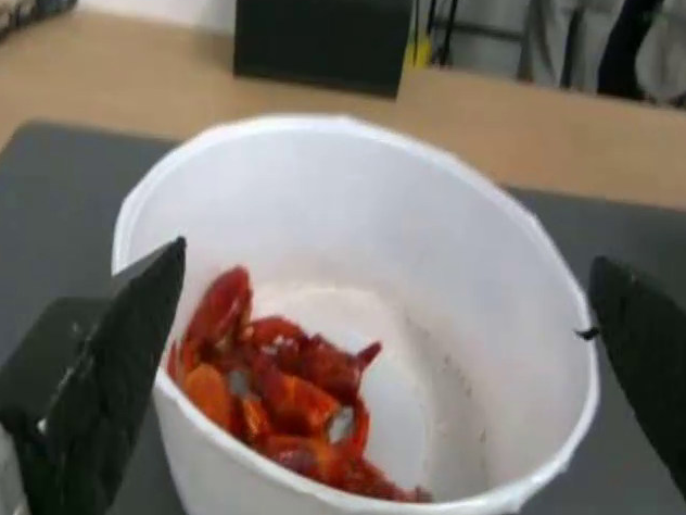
From the viewpoint of this shot, is the spot at pixel (x=170, y=34) under 43 cm away? Answer: No
Depth of the spot at pixel (x=32, y=230) from the viewer? Tell me briefly. Answer: Its depth is about 38.2 cm.
Farther one, the spot at pixel (x=567, y=436) or the spot at pixel (x=299, y=210)? Tell me briefly. Answer: Farther: the spot at pixel (x=299, y=210)
Next, the distance between the spot at pixel (x=299, y=210) and the spot at pixel (x=52, y=49). Tell me briefly. Answer: I get 40.0 cm.
distance from camera to the spot at pixel (x=675, y=139)? Tell me briefly. Answer: The spot at pixel (x=675, y=139) sits about 76.3 cm away.
Estimate the distance from the camera to the spot at pixel (x=22, y=198). Tell me briefly. Answer: The depth is 40.3 cm.
